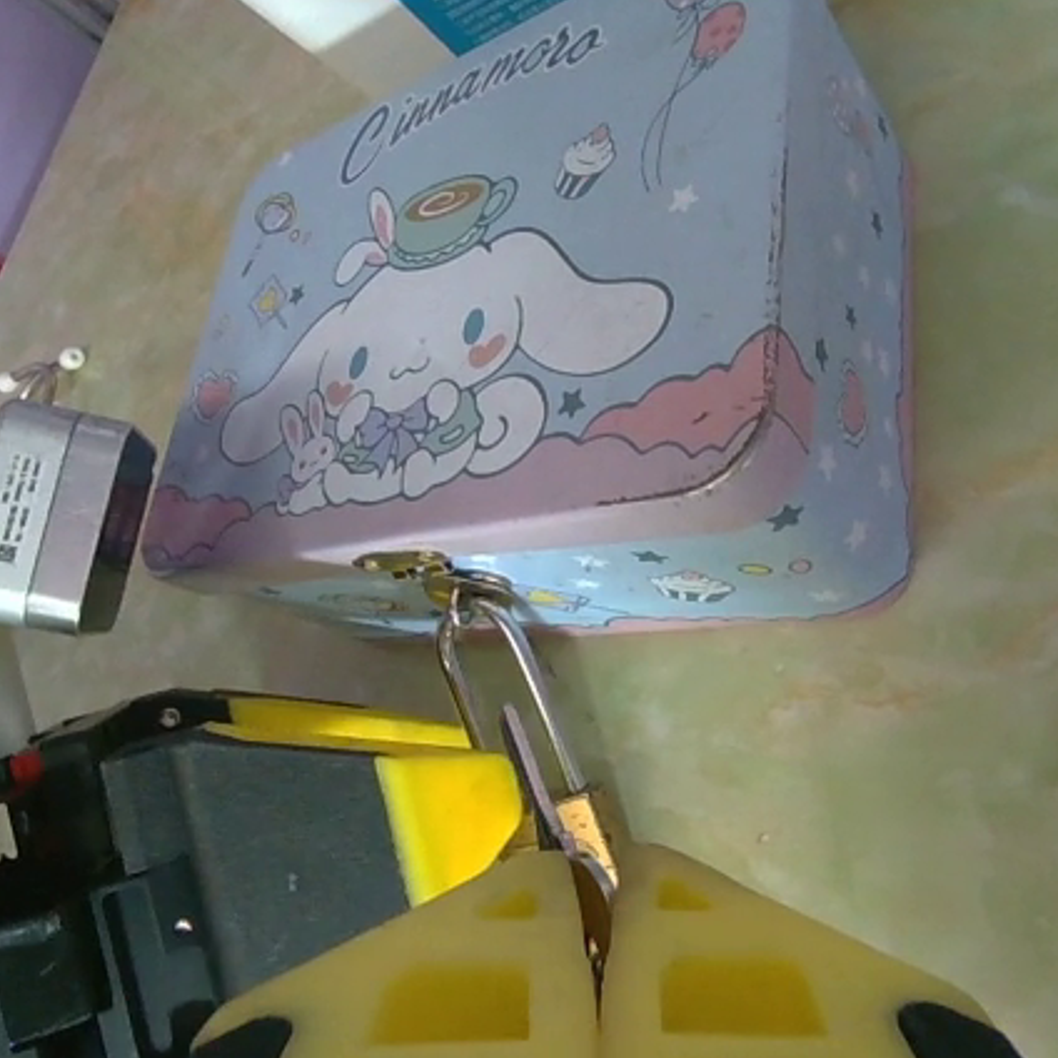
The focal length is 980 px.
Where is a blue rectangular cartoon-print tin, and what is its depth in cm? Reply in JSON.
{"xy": [560, 320], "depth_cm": 18.2}
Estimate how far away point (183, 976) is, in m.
0.16
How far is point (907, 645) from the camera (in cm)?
19.8
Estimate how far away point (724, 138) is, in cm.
17.2
